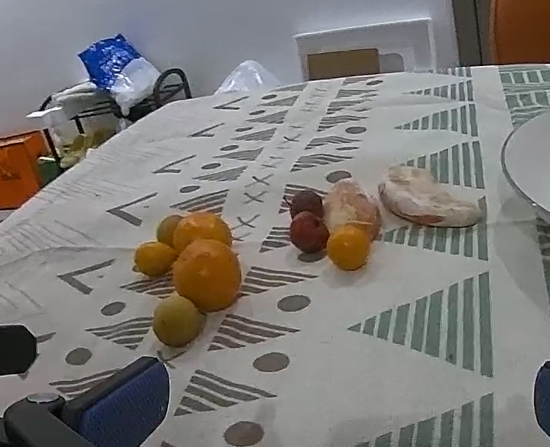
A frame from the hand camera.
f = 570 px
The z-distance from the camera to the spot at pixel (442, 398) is 23.7 centimetres.
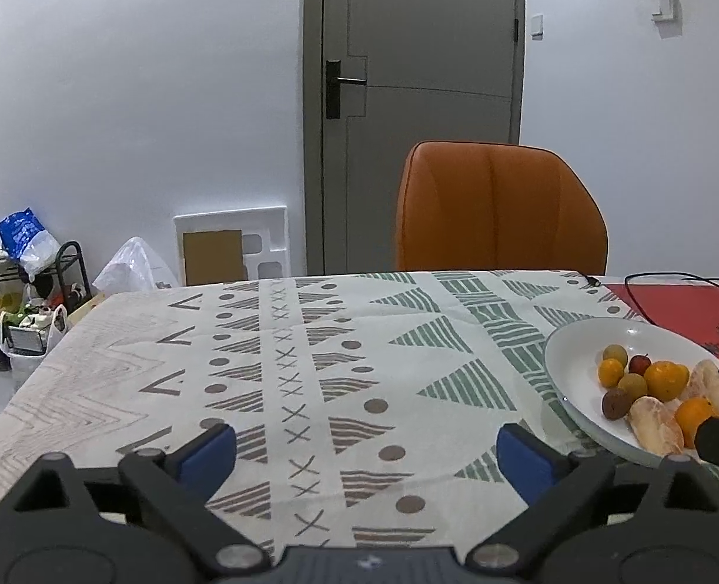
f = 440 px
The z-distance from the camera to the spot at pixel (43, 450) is 26.0 centimetres.
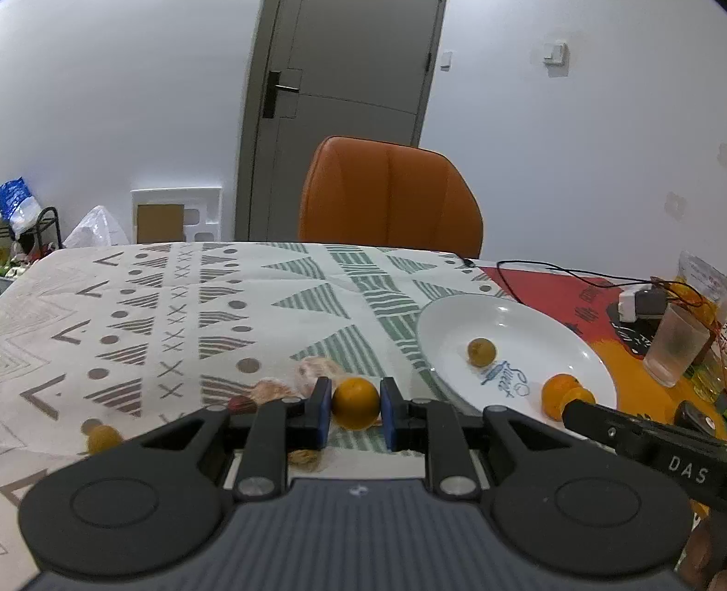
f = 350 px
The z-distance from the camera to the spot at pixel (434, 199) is 83.9 centimetres.
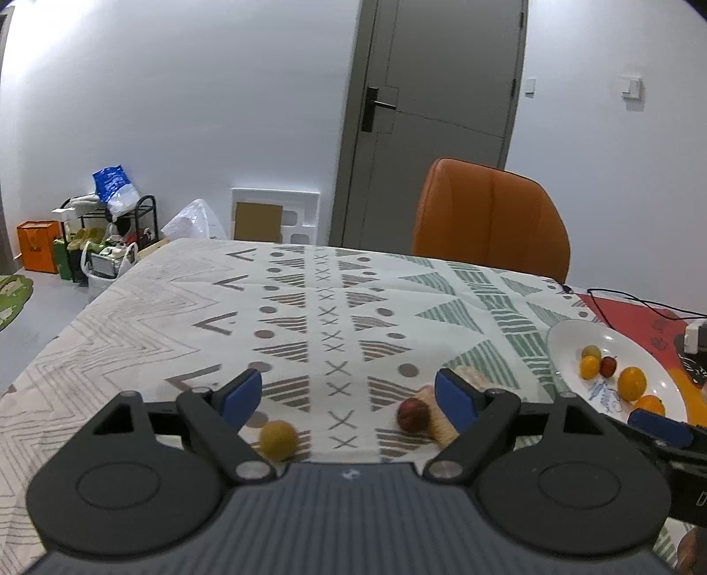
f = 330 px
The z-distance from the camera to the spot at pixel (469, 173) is 73.6 centimetres.
